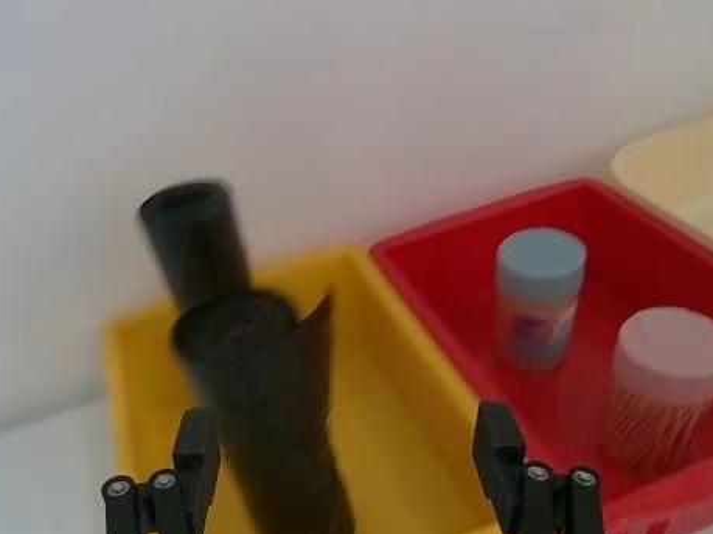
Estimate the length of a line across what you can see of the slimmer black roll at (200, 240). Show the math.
Physical span ≈ 4.3 cm
Endpoints: (155, 256), (236, 228)
Span in pixels = sqrt((236 - 155)^2 + (256 - 228)^2) = 86 px
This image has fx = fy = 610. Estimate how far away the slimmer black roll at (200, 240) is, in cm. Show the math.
Depth = focal length * physical span / span in pixels = 610 * 4.3 / 86 = 30.5 cm
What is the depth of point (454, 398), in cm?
30.6
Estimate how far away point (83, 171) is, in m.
0.34
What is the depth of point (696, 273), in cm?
37.1
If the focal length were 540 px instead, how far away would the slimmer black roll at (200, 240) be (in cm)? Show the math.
Depth = focal length * physical span / span in pixels = 540 * 4.3 / 86 = 27.0 cm
